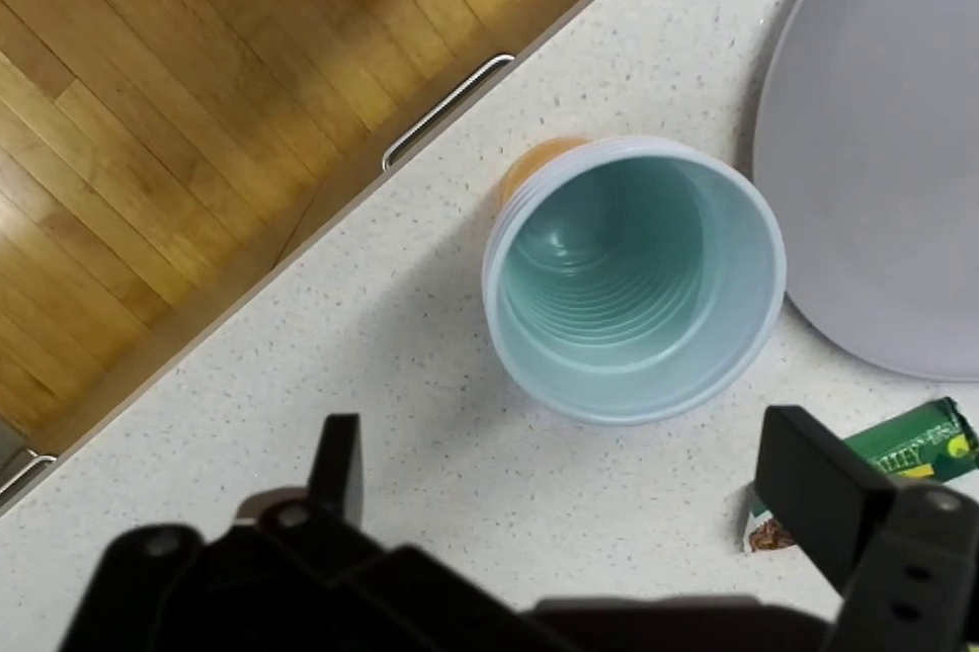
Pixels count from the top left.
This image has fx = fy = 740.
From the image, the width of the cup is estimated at 0.090 meters.
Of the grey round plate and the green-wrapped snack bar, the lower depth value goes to the grey round plate.
